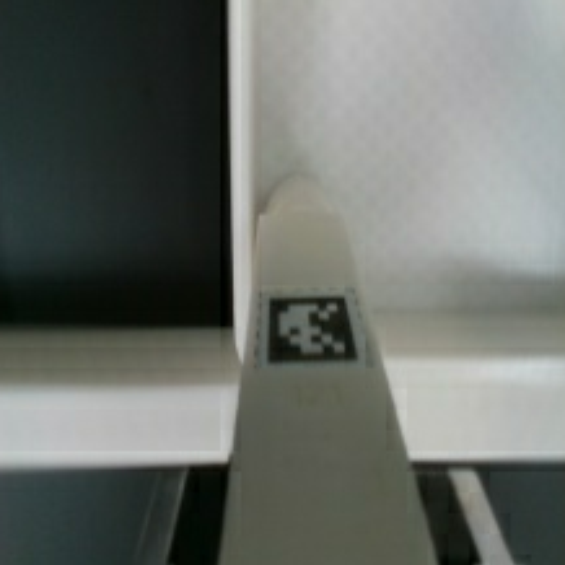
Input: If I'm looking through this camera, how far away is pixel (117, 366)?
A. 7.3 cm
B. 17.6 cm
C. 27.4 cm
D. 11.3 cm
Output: B
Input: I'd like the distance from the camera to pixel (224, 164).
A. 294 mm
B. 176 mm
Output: B
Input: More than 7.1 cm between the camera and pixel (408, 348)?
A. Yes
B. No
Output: A
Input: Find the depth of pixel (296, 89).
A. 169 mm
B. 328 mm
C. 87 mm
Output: A
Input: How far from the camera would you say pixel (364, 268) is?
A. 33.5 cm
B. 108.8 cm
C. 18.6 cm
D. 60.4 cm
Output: C
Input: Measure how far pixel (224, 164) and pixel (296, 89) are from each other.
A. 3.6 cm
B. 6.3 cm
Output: A
